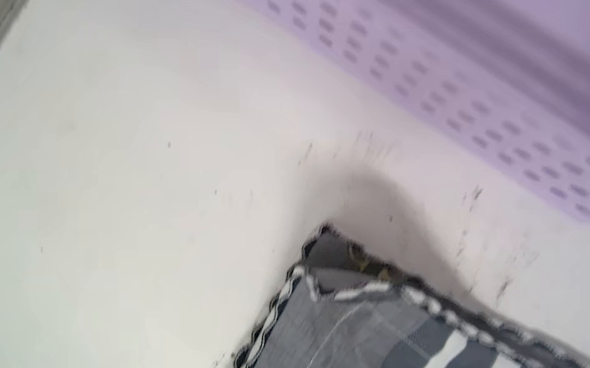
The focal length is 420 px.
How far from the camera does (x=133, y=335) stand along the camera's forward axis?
8.64 inches

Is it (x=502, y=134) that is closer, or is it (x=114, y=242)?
(x=502, y=134)

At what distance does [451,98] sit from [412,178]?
0.054 meters

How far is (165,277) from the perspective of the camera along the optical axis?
0.730 ft

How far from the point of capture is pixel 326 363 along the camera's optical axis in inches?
8.50

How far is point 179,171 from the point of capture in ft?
0.750

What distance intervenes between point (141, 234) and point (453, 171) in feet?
0.557

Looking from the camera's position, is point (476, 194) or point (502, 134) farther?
point (476, 194)

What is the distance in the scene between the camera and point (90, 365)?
0.218 meters

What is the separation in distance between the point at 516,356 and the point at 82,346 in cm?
23.0

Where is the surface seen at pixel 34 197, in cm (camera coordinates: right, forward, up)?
(-14.2, 22.8, -0.8)

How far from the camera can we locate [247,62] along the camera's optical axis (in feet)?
0.768

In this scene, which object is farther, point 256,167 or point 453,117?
point 256,167

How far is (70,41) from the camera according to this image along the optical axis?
23.7 cm

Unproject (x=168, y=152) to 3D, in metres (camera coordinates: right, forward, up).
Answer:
(-0.069, 0.230, 0.015)

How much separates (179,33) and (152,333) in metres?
0.153

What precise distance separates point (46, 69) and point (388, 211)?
200 millimetres

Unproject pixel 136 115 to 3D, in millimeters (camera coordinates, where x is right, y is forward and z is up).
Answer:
(-86, 232, 34)

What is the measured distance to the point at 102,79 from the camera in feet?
0.770

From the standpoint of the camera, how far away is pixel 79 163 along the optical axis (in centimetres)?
23.0

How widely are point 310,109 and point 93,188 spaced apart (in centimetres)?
12.4
